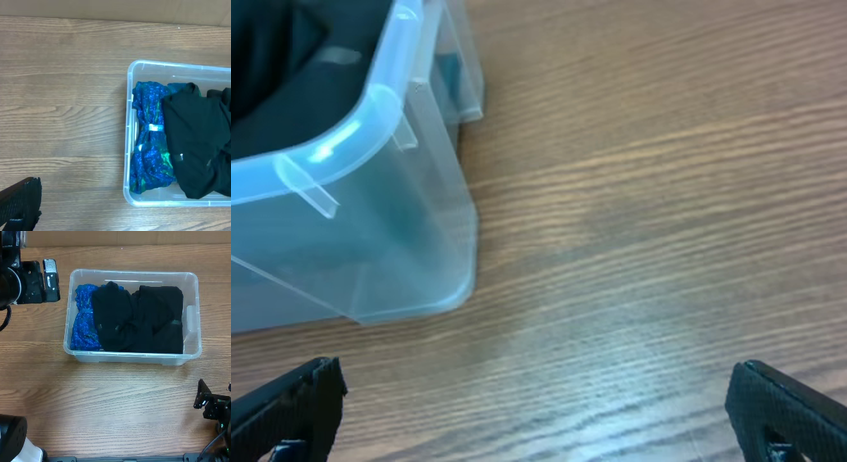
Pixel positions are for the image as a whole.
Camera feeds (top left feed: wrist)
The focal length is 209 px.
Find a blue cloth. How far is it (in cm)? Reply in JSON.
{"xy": [149, 144], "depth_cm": 39.5}
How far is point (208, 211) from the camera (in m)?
0.499
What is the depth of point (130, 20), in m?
0.598
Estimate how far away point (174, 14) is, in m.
0.584
